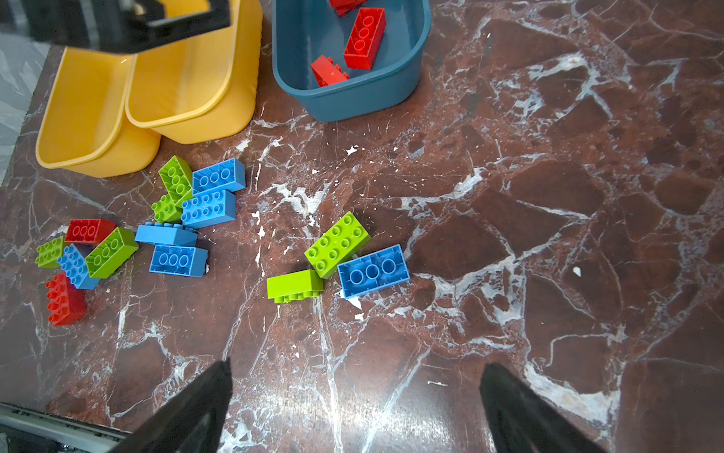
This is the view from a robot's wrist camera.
If you traced a finger across the picture starting from its left side, would it hit the green lego located at (300, 285) after the blue lego located at (174, 260)? Answer: yes
If the arm carries something sideways from the blue lego located at (174, 260) to the green brick located at (345, 238), which direction does it move across the picture, right or left? Answer: right
Would an arrow drawn from the gripper pointing toward the green lego located at (300, 285) aim to the left or right? Answer: left
